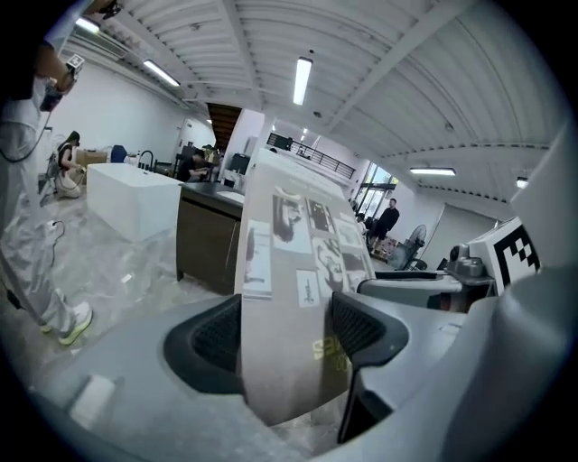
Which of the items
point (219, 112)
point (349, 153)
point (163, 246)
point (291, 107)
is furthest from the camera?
point (349, 153)

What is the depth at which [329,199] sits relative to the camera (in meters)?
0.14

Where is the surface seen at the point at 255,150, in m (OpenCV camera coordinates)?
(-0.823, -2.141, 3.272)

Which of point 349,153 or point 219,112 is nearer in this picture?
point 219,112

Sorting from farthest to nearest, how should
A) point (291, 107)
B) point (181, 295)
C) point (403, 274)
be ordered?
1. point (291, 107)
2. point (181, 295)
3. point (403, 274)

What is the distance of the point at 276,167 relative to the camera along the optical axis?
0.447ft

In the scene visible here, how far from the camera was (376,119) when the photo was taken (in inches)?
75.07

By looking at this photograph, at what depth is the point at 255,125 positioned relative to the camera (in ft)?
12.64

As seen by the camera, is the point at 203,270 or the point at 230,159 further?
the point at 230,159

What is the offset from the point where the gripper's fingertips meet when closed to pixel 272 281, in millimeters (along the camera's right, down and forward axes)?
(-18, -16, -17)

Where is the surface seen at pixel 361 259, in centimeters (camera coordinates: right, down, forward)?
(7.8, 3.1, 12.8)

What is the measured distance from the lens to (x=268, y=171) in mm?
129

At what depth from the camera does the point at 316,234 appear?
0.12m

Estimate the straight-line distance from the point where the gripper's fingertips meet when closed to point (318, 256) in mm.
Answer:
36

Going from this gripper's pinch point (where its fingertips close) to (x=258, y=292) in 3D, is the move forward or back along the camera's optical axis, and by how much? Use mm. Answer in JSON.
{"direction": "back", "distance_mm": 25}

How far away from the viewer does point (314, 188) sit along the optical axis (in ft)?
0.47

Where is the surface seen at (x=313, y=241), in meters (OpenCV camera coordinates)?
(0.024, 0.010, 0.116)

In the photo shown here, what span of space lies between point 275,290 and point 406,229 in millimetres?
5544

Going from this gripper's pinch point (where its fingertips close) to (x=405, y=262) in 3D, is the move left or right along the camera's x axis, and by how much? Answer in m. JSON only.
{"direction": "right", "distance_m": 3.274}

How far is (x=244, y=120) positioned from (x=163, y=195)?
142.38 inches

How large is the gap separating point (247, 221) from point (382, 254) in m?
4.97

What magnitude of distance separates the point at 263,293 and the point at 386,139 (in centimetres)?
387.3

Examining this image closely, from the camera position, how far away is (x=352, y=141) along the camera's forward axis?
3.13m

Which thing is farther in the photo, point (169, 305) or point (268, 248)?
point (169, 305)

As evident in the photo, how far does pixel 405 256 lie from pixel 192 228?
179.32 inches

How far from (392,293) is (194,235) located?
907mm

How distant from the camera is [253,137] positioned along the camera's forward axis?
4149 mm
